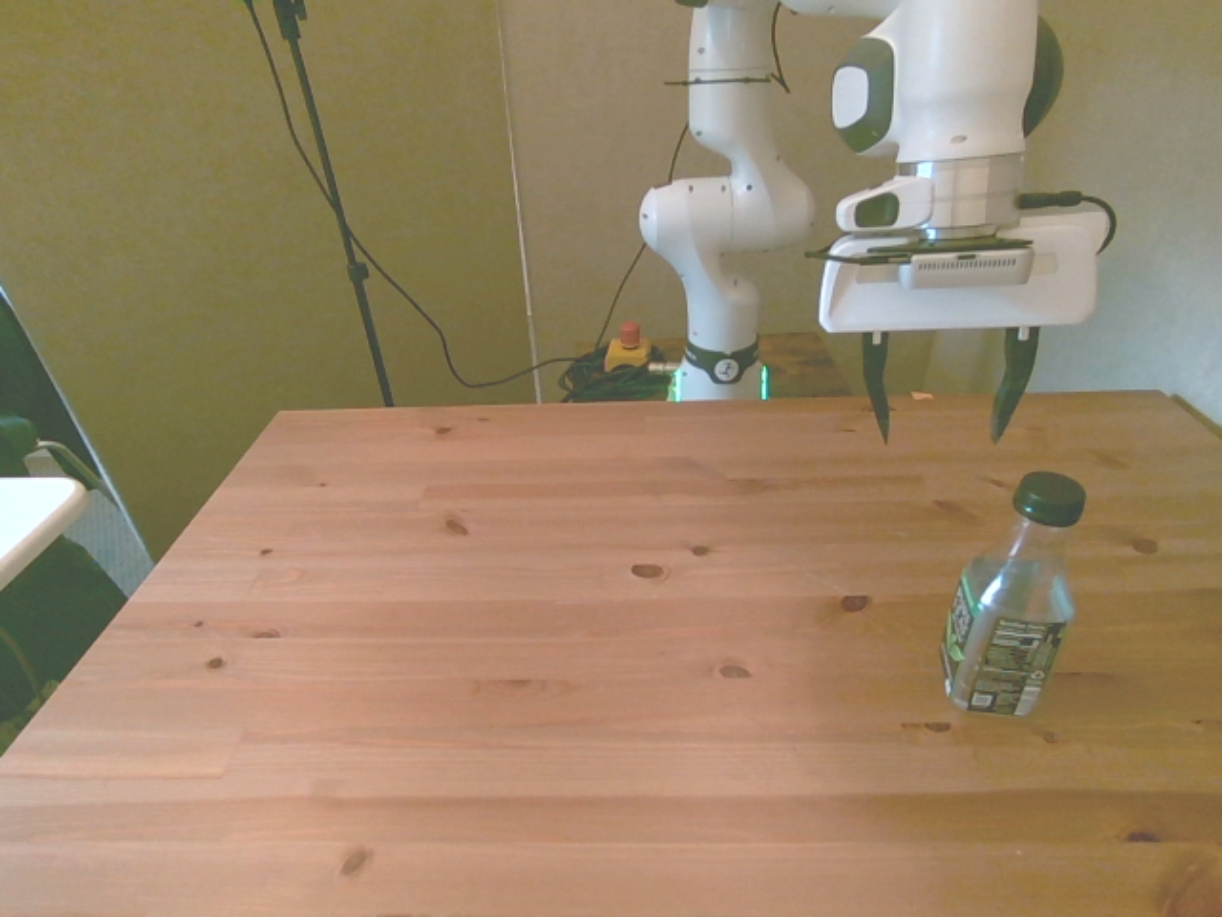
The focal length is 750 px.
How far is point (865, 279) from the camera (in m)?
0.586
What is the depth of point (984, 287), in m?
0.566
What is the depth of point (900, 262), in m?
0.577
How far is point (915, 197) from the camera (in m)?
0.538
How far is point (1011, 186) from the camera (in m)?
0.525
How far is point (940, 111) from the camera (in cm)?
51.6
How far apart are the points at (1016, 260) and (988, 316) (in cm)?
4.3
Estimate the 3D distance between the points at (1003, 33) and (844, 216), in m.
0.144
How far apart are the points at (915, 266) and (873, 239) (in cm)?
4.1
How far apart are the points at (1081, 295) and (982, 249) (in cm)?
8.1
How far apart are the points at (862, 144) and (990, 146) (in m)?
0.115
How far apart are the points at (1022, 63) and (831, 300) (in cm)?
19.4
